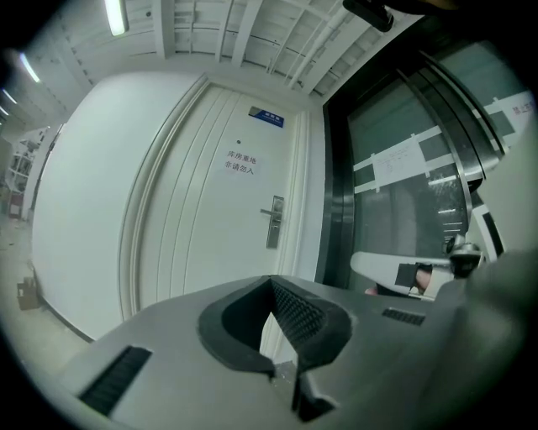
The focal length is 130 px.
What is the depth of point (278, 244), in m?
0.798
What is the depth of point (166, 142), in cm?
60.0
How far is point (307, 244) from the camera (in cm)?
83.8
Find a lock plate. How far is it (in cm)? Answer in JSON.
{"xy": [273, 222], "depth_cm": 80.2}
